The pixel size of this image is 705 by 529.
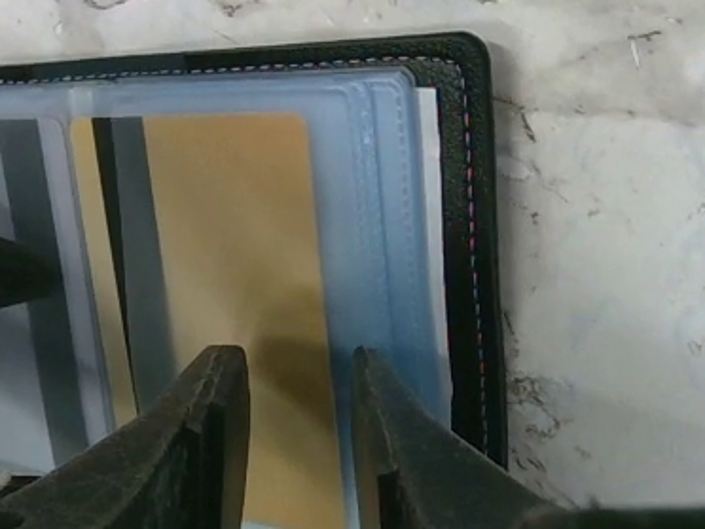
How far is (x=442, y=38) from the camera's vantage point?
0.440 feet

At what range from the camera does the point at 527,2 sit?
0.424 ft

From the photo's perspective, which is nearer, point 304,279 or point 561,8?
point 561,8

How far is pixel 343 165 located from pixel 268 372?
0.148 ft

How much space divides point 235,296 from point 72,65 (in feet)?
0.20

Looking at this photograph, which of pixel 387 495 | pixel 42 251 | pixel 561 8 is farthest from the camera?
pixel 42 251

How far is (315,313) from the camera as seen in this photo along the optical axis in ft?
0.50

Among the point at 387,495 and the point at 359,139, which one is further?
the point at 359,139

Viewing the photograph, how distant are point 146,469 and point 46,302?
104mm

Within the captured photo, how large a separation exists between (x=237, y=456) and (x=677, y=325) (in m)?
0.07

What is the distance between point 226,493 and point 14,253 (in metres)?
0.08

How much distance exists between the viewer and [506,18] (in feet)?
0.43

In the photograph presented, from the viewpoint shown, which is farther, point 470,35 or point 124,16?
point 124,16

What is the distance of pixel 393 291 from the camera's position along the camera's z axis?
0.478ft

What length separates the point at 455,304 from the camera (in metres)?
0.14

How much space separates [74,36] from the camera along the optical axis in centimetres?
16.9

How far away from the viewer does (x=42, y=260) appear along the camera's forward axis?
6.92 inches

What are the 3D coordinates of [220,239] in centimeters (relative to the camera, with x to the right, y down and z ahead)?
(-2.5, -0.5, 15.6)

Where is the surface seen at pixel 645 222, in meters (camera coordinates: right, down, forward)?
(0.046, -0.007, 0.131)

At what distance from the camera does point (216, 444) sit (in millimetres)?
107

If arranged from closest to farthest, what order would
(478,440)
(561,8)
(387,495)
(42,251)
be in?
(387,495) < (561,8) < (478,440) < (42,251)

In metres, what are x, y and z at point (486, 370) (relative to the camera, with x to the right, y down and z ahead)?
(0.023, 0.019, 0.146)
